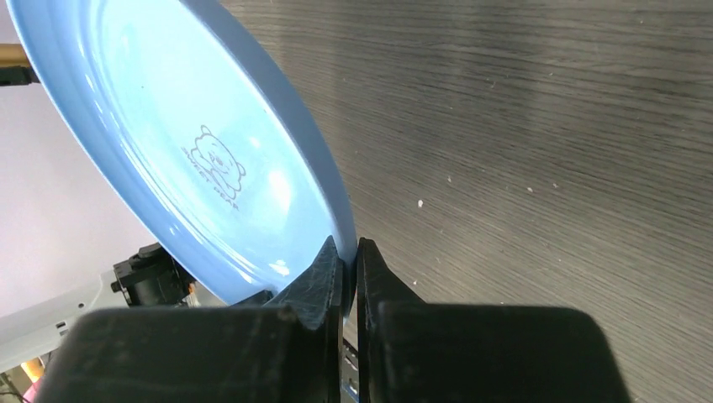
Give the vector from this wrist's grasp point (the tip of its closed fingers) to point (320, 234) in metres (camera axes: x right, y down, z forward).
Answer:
(-0.013, -0.003, 0.003)

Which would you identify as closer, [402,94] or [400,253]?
[402,94]

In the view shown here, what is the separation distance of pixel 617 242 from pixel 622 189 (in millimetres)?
23

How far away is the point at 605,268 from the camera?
15.5cm

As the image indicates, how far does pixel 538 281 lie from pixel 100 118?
24.8cm

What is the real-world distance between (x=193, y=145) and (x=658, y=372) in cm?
23.2

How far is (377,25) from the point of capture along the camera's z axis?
0.205 meters

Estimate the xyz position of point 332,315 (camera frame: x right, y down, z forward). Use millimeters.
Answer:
(-5, 22, 70)

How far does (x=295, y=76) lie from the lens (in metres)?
0.283

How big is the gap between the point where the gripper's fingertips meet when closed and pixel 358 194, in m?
0.123

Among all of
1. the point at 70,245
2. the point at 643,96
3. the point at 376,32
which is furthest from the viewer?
the point at 70,245

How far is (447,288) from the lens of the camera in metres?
0.231

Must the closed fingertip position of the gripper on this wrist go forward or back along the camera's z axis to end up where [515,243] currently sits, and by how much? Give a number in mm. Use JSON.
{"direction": "forward", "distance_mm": 35}

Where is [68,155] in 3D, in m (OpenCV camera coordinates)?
(-0.514, -0.083, 0.637)

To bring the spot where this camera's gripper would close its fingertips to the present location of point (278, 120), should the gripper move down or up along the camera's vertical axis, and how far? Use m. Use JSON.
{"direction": "up", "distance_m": 0.038}

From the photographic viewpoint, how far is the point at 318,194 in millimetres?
102

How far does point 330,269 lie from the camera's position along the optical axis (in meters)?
0.101

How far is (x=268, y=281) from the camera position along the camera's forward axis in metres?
0.209

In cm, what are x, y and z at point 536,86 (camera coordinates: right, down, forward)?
(7.5, -4.9, 15.2)

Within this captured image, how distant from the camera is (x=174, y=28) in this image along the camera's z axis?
12.5cm

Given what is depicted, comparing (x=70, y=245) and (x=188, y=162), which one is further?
(x=70, y=245)

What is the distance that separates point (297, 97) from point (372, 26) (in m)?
0.135

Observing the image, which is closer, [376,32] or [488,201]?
[488,201]

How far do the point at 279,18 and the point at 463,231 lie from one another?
207mm

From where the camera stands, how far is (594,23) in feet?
0.426

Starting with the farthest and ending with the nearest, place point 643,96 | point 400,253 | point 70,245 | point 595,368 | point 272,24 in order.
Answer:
point 70,245, point 272,24, point 400,253, point 643,96, point 595,368

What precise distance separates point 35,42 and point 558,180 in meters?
0.244
